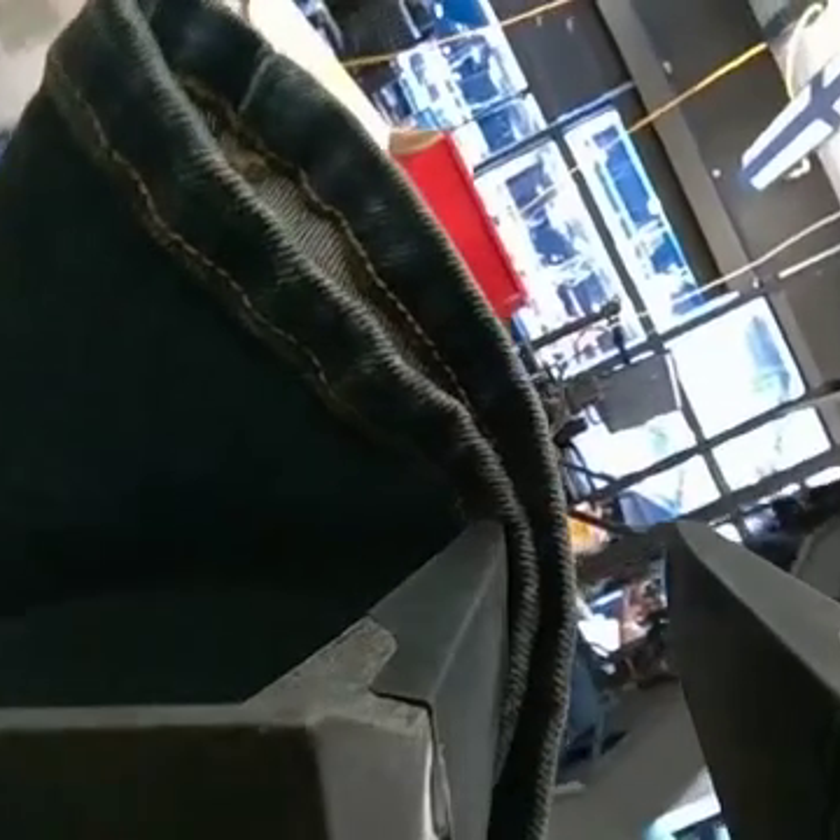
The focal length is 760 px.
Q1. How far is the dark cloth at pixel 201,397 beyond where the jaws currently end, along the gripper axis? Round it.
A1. 0.02 m

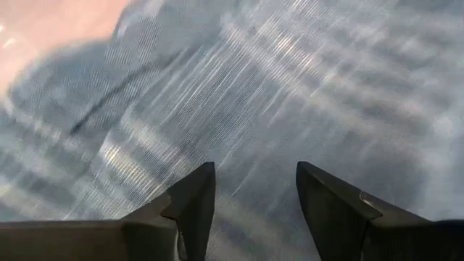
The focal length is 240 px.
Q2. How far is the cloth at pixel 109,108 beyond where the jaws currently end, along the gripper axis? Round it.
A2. 0.01 m

